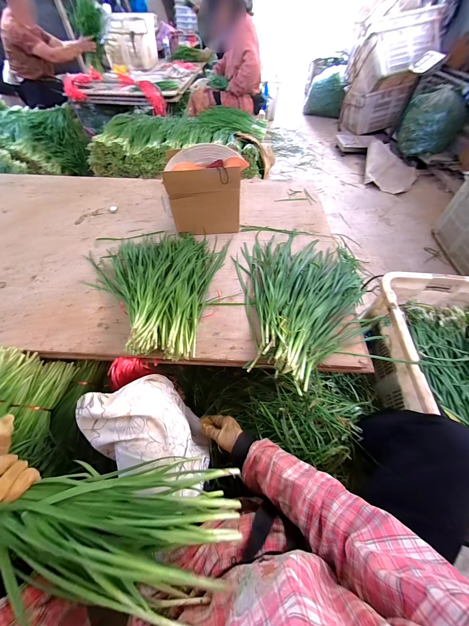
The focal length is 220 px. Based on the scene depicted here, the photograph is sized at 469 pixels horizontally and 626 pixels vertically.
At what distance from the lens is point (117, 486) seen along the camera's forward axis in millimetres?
280

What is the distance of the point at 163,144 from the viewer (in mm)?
1352

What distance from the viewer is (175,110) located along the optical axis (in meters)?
1.86

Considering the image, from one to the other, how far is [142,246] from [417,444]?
2.949ft

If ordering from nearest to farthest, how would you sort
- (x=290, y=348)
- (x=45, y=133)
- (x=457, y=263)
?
(x=290, y=348) < (x=457, y=263) < (x=45, y=133)

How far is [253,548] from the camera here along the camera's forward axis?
13.54 inches

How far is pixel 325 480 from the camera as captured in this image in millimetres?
378

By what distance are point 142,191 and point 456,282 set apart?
4.125ft

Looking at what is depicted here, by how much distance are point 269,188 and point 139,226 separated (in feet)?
1.90

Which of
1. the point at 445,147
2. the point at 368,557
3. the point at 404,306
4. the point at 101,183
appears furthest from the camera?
the point at 445,147

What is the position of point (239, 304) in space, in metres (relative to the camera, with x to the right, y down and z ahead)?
(0.013, -0.025, 0.634)

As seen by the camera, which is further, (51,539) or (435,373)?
(435,373)

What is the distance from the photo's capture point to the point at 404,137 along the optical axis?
1905 mm

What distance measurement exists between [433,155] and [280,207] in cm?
194.8

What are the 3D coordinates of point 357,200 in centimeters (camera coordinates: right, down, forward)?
(90.9, -82.9, 165.3)

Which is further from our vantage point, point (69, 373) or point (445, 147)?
point (445, 147)

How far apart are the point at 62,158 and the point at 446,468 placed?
8.195 ft

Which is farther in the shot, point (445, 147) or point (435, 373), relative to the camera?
point (445, 147)

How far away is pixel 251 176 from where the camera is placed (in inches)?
57.21

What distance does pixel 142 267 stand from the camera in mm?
657

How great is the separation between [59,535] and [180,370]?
2.165ft

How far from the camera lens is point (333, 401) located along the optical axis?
64.6 cm

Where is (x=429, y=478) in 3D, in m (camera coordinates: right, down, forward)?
(0.378, 0.320, 0.432)
